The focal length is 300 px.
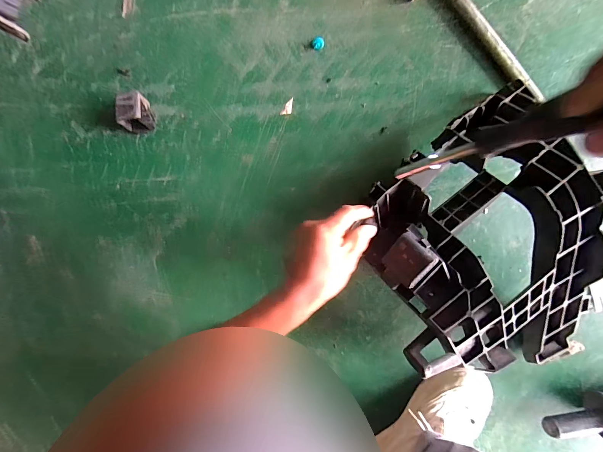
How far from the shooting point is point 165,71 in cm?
48.3

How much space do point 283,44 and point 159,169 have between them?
0.283 metres

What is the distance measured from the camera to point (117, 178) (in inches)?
19.60

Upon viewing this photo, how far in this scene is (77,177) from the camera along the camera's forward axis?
1.641ft

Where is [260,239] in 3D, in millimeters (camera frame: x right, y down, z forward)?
(-69, 23, 503)

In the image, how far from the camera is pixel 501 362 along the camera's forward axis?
0.401 metres

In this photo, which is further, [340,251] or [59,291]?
[59,291]

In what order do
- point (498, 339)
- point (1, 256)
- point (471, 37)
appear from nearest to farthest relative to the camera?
1. point (498, 339)
2. point (471, 37)
3. point (1, 256)

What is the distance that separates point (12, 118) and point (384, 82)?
2.004 feet

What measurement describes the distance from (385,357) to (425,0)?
57.2 centimetres

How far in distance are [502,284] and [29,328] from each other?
2.640 feet

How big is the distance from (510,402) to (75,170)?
838 millimetres

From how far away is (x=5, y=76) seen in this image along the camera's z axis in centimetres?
48.7

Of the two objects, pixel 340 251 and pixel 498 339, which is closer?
pixel 340 251

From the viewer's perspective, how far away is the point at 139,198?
500 millimetres

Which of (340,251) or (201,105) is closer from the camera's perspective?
(340,251)

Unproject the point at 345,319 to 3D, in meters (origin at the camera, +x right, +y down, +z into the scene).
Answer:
(0.075, 0.159, 0.510)

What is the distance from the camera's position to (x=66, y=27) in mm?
478

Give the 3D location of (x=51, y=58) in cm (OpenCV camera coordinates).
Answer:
(-40.1, -26.9, 48.2)

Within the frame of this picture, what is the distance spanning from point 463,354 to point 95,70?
2.268ft

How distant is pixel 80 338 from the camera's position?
0.524m

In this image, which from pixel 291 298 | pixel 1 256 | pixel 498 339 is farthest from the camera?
pixel 1 256

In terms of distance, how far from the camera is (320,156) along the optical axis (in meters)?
0.488
